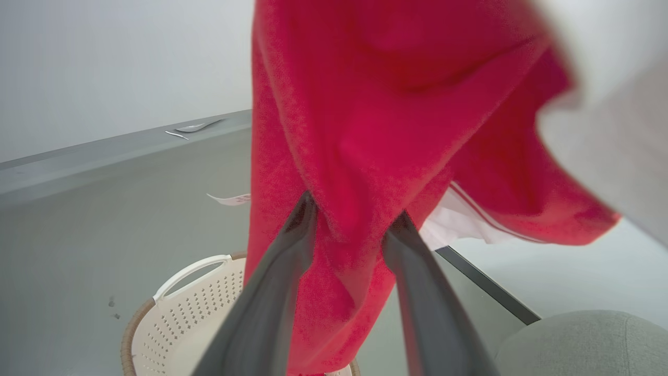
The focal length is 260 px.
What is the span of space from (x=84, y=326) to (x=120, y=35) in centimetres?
55.5

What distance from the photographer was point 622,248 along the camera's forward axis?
17.59 inches

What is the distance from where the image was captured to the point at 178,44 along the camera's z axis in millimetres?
593

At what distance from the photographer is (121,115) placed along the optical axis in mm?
597

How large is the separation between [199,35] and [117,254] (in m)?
0.536

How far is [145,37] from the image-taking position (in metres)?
0.542

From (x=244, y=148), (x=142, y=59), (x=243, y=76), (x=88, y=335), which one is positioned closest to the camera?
(x=88, y=335)

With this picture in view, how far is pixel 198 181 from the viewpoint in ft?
2.547

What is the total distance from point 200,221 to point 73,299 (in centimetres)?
29.1

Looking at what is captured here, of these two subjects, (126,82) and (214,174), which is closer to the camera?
(126,82)

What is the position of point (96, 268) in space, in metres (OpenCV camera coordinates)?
(-0.492, 0.170, 0.514)

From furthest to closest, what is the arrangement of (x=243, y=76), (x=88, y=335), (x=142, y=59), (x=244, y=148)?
1. (x=244, y=148)
2. (x=243, y=76)
3. (x=142, y=59)
4. (x=88, y=335)

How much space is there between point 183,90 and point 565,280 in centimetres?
98.2

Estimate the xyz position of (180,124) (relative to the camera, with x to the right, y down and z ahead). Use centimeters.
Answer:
(-42.2, -16.8, 70.1)

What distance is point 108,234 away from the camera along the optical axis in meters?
0.580

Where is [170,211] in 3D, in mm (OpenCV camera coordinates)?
(-437, 67, 681)

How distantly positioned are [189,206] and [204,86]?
12.89 inches

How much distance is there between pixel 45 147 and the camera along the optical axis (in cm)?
48.5

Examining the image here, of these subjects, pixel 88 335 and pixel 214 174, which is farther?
pixel 214 174

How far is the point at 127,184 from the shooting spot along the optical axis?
0.686 metres

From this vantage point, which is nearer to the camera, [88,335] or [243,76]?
[88,335]

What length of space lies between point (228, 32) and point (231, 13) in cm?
4.3

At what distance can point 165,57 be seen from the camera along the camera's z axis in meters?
0.589
